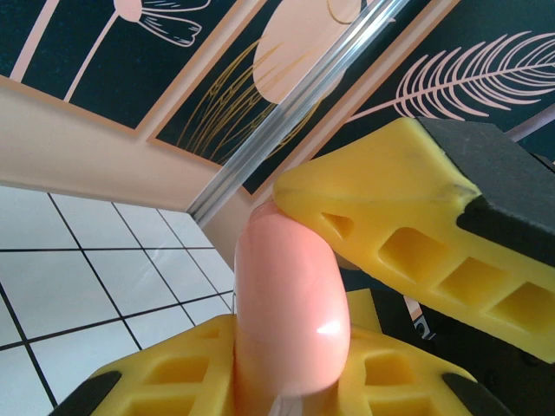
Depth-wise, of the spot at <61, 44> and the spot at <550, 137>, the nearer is the spot at <61, 44>.
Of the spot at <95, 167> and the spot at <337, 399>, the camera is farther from the spot at <95, 167>.
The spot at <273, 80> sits 630 mm from the camera.
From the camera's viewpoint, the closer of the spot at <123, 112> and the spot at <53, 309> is the spot at <53, 309>.
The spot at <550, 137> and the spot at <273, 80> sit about 471 mm from each other.
